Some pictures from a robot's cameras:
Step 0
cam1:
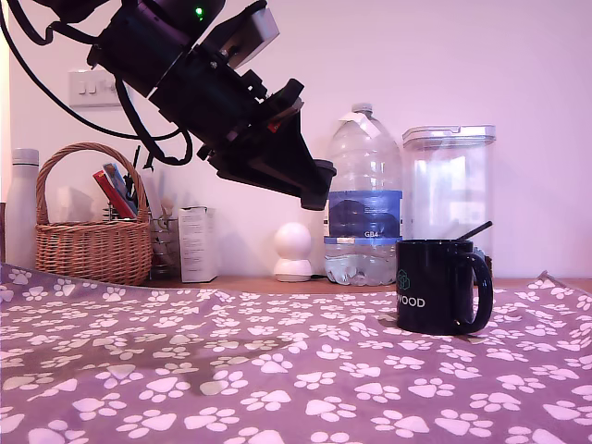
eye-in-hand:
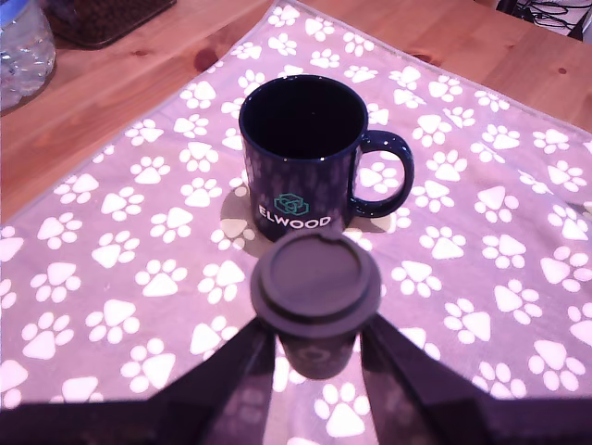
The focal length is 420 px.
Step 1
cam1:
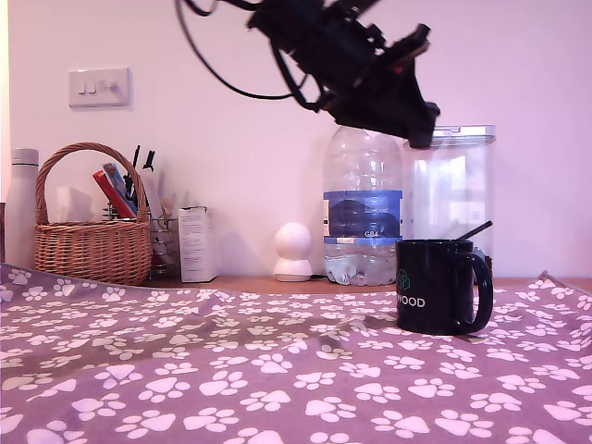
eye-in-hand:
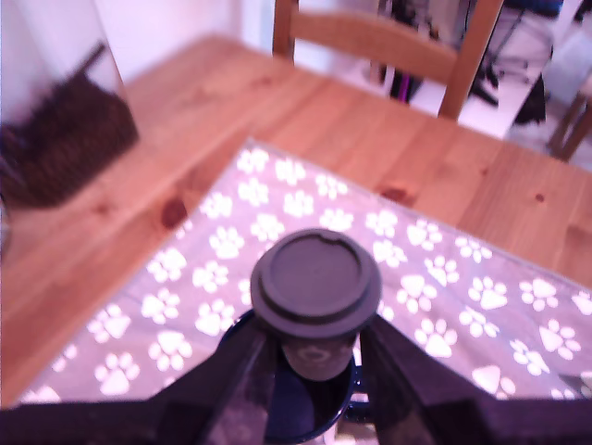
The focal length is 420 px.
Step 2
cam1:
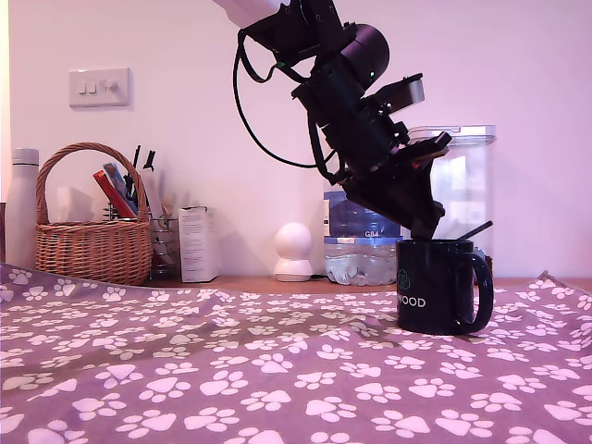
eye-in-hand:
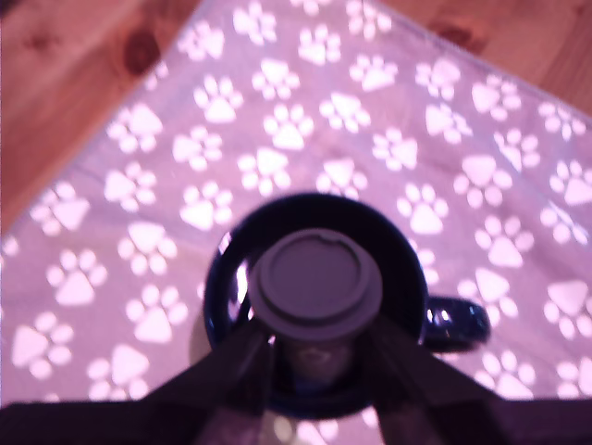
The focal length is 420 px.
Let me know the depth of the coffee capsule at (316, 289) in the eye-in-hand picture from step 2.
4.0 inches
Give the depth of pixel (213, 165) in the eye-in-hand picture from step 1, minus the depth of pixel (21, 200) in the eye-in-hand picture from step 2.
8.8 inches
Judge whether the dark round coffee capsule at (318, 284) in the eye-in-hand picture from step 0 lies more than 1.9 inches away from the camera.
yes
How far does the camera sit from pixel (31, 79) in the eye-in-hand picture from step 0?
16.3 inches
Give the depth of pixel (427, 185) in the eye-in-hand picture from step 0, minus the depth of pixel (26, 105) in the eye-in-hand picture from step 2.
2.6 inches
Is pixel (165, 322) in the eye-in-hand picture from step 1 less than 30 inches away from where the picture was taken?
yes
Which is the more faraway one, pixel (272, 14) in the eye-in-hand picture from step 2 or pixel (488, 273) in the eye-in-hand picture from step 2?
pixel (272, 14) in the eye-in-hand picture from step 2
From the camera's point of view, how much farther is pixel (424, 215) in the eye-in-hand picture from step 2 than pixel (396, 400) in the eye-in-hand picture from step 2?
6.9 inches
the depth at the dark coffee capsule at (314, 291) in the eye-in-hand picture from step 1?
4.0 inches
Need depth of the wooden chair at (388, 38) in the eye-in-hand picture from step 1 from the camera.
24.9 inches
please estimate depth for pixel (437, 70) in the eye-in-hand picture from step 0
17.4 inches
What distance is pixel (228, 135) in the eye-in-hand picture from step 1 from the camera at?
20.6 inches
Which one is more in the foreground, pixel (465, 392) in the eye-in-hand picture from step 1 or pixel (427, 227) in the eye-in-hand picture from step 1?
pixel (465, 392) in the eye-in-hand picture from step 1
